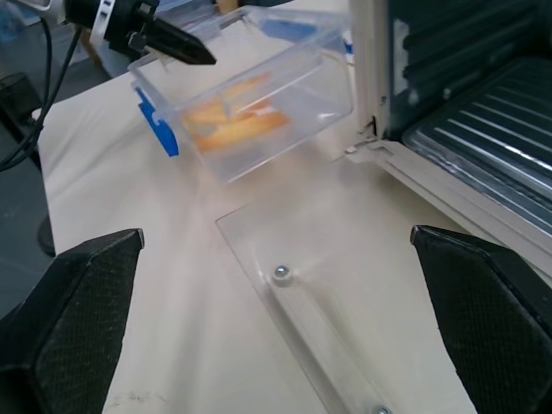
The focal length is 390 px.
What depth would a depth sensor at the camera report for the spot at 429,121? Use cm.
29.7 centimetres.
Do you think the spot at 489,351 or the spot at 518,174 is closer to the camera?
The spot at 489,351.
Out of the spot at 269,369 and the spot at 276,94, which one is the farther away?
The spot at 276,94.
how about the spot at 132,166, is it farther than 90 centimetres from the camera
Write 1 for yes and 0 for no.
0
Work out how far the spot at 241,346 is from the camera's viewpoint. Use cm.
23.0 centimetres.
